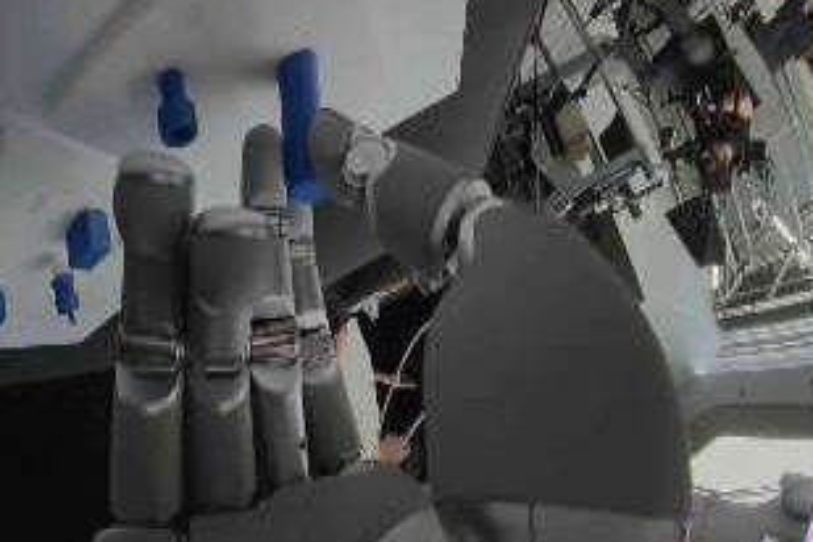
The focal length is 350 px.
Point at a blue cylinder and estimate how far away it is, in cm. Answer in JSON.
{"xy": [180, 122], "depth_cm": 10.2}
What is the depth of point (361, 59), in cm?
16.0
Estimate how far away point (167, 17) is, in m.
0.09
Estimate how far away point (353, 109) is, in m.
0.20
